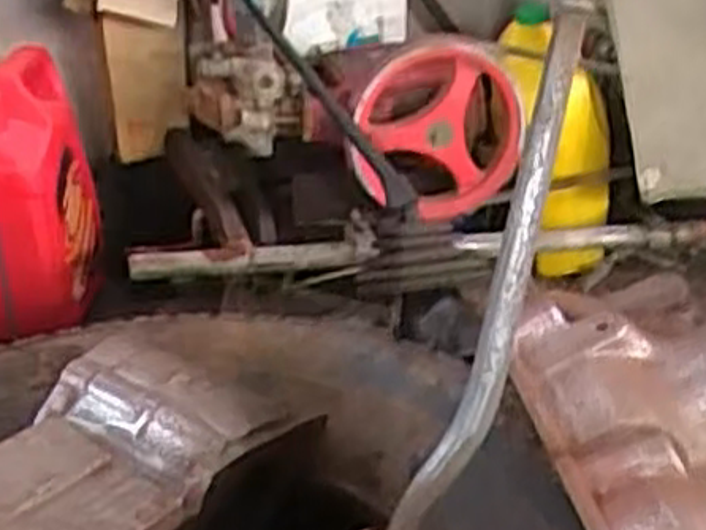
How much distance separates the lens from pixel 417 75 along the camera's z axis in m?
1.132

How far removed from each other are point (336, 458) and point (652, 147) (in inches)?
21.97

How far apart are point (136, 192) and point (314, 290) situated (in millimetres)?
274

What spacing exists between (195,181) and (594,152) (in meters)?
0.463

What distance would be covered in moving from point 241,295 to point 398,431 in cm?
45.0

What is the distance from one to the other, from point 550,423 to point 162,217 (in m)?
0.850

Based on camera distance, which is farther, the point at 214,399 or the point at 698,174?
the point at 698,174

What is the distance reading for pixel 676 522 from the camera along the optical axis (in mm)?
498

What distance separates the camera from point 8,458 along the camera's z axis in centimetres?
64.1

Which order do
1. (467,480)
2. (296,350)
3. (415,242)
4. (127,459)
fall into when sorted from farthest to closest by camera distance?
(415,242) → (296,350) → (467,480) → (127,459)

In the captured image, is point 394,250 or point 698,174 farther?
point 698,174

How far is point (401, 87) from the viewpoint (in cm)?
114.0

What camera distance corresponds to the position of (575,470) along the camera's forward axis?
1.762 feet

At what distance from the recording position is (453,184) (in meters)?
1.198

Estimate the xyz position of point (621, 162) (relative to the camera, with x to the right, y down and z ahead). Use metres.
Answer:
(0.300, -0.115, 1.200)

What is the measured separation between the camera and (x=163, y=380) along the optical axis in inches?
28.12

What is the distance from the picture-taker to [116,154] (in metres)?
1.348

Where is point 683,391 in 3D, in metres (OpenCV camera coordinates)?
(0.182, 0.070, 0.586)

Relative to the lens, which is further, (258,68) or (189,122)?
(189,122)

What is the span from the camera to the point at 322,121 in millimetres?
1128

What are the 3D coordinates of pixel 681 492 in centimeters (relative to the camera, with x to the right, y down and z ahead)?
(15.8, 11.0, 51.1)

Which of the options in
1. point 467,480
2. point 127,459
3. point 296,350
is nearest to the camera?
point 127,459

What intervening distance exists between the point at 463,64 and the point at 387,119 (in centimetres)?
10.7
